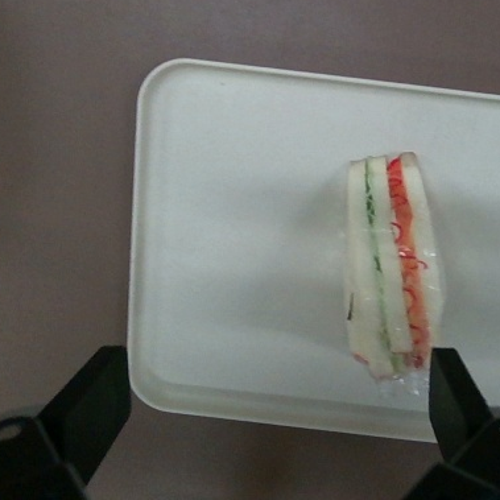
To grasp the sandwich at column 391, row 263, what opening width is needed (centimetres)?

6.3 cm

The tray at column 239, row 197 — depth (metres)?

0.370 m

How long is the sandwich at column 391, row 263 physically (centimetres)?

14.5 cm

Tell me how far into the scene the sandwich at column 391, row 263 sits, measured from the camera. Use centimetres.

32.5 cm

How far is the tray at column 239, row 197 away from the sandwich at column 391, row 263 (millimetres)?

120 mm

